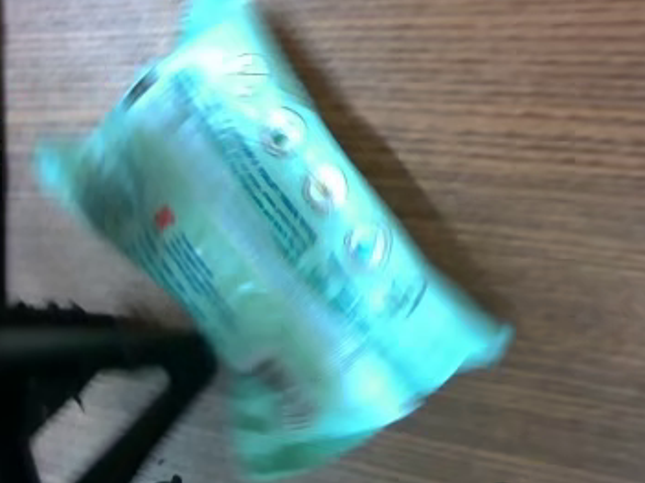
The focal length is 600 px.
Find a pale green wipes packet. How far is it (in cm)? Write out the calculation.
Pixel: (212, 177)
Endpoints: (133, 88), (394, 421)
Size in the image = sqrt((394 - 133)^2 + (421 - 88)^2) = 423 px
True size ≈ 11.9 cm
Depth = focal length * true size / size in the image = 600 * 11.9 / 423 = 16.9 cm
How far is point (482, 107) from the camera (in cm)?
16.2
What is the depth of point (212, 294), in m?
0.17
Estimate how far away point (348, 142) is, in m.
0.17
